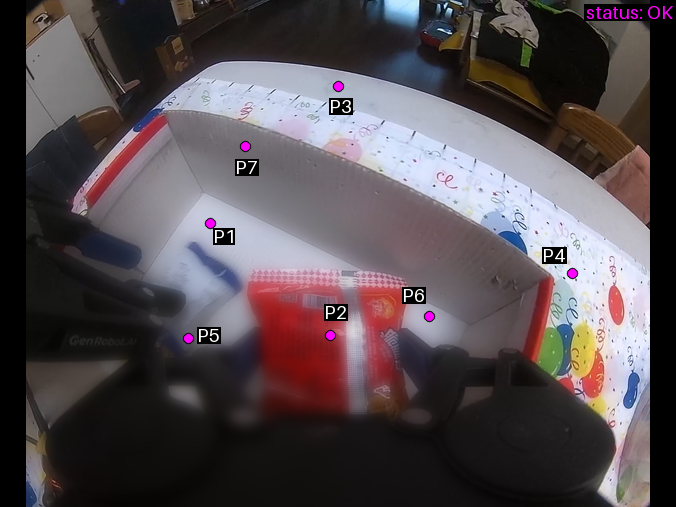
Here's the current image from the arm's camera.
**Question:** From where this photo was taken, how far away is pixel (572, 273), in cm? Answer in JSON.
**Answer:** {"answer_cm": 23.3}

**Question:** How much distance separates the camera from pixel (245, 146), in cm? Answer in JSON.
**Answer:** {"answer_cm": 17.3}

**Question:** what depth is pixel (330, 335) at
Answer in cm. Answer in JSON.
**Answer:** {"answer_cm": 13.3}

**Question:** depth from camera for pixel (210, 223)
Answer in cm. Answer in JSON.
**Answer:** {"answer_cm": 25.2}

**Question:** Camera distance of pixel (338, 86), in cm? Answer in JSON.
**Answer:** {"answer_cm": 33.6}

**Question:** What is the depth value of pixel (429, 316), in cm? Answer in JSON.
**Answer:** {"answer_cm": 21.9}

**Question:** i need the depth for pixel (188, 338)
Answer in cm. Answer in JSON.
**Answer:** {"answer_cm": 19.4}

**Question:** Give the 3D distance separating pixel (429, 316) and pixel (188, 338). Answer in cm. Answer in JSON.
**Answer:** {"answer_cm": 18.7}

